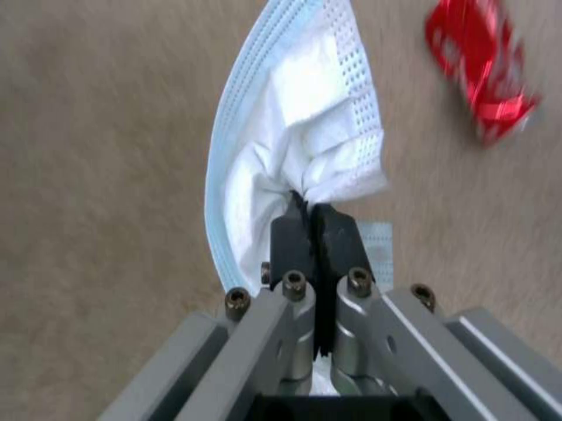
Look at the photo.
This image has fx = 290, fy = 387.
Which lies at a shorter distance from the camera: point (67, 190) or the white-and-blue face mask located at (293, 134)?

white-and-blue face mask located at (293, 134)

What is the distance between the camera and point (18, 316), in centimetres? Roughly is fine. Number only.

25

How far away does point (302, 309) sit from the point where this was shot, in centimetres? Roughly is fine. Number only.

9

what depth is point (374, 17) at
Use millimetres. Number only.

323

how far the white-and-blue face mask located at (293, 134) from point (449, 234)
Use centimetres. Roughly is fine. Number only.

21

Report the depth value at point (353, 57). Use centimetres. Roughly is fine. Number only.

12

